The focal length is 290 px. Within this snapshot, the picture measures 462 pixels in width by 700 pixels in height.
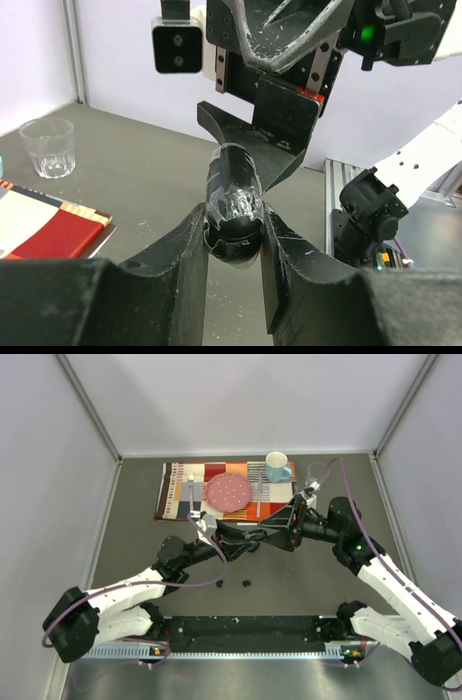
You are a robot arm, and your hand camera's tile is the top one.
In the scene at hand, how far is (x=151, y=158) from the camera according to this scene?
2.117 ft

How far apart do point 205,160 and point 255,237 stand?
56.5cm

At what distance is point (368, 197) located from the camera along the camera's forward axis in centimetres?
41.8

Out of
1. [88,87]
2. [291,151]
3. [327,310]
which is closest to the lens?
[327,310]

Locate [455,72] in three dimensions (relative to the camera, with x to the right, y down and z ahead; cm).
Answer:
(46.6, -20.8, 59.3)

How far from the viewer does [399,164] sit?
408 mm

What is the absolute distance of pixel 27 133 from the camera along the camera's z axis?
0.510 m

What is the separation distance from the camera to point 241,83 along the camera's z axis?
0.799 feet

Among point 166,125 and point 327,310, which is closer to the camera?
point 327,310

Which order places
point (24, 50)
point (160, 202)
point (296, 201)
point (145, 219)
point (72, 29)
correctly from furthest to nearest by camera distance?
point (72, 29), point (24, 50), point (296, 201), point (160, 202), point (145, 219)

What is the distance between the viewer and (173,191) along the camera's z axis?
0.569m

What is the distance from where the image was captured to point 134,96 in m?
0.815

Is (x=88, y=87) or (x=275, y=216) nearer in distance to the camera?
(x=275, y=216)

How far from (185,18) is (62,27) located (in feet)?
2.230

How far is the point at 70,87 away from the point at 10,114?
0.192m

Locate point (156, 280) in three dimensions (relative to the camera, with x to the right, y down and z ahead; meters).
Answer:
(-0.012, 0.018, 0.047)

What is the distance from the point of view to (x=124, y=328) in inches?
1.62

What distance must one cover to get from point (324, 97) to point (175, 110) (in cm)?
65.4

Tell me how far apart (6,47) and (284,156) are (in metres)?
0.703

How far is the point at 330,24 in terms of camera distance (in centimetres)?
13.5

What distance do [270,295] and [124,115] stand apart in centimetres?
86.0

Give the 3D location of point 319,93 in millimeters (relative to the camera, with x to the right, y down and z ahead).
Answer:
(60, -54, 195)

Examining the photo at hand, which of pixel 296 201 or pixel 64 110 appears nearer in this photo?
pixel 296 201
